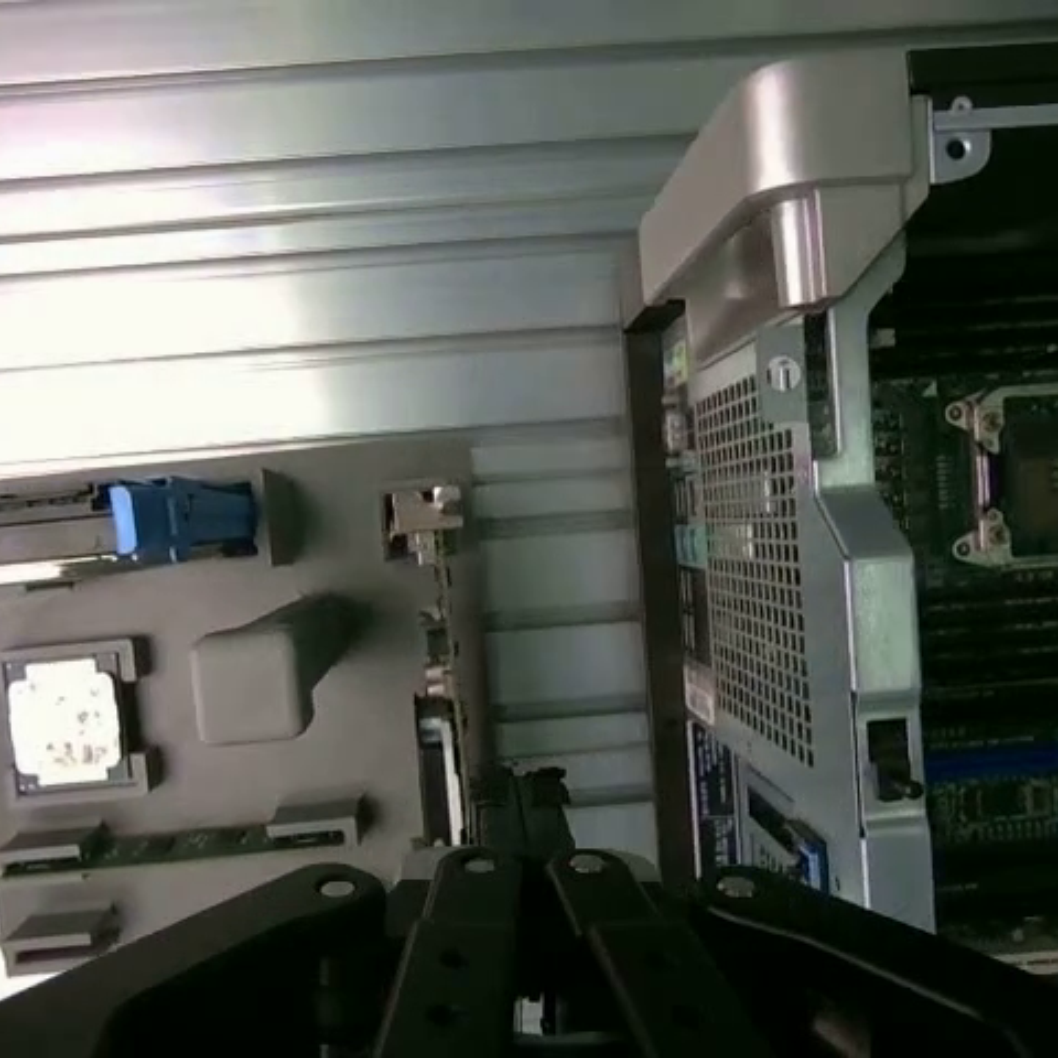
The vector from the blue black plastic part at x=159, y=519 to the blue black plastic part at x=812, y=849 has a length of 19.1 centimeters.
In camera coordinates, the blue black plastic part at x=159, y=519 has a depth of 21.7 centimeters.
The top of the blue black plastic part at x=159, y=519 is 16.5 centimeters above the table.
